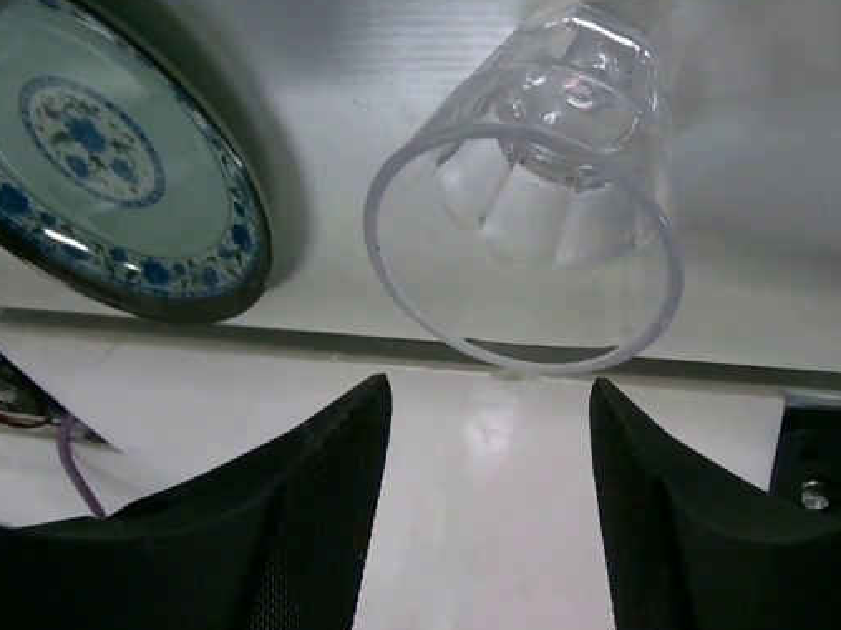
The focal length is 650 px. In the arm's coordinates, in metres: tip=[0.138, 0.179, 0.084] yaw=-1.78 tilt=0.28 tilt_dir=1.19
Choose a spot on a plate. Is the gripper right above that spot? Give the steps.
Plate: at (106, 178)
Where the gripper would land: (563, 196)
Gap right in the image ≈ -0.174 m
Gap up in the image ≈ -0.024 m (measured in the arm's xy plane; from this camera angle, the point appears above the landing spot)
Image right, in the arm's axes = (cos(yaw), sin(yaw)) = (cos(-1.78), sin(-1.78)) = (-0.208, -0.978)
Image up, in the arm's axes = (-sin(yaw), cos(yaw)) = (0.978, -0.208)
Move = gap right × image right + gap up × image up = -0.174 × (-0.208, -0.978) + (-0.024) × (0.978, -0.208) = (0.013, 0.175) m
New position = tip + move = (0.138, 0.179) + (0.013, 0.175) = (0.151, 0.354) m
Length of the move = √(0.013² + 0.175²) = 0.175 m
Lined up (within 0.02 m)? 0.175 ≥ 0.02, so no
